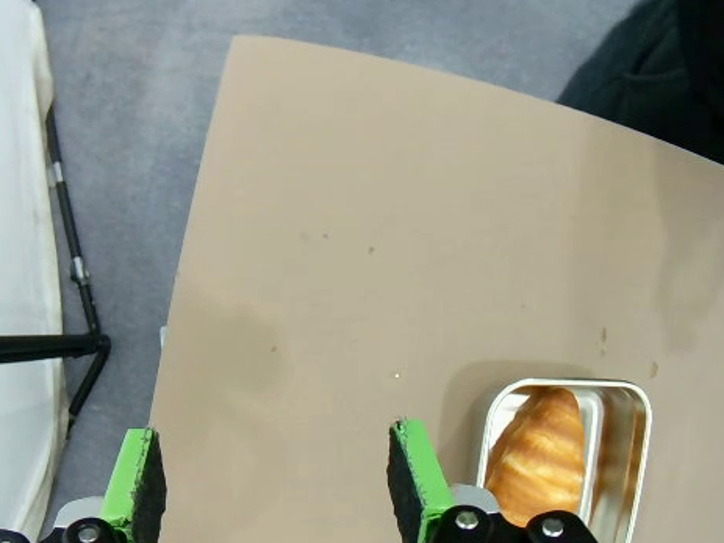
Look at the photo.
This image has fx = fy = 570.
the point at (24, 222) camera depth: 135.3 cm
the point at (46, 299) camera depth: 141.4 cm
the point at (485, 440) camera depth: 38.1 cm
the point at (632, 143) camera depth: 44.2 cm
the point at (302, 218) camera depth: 40.2 cm
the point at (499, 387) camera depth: 40.2 cm
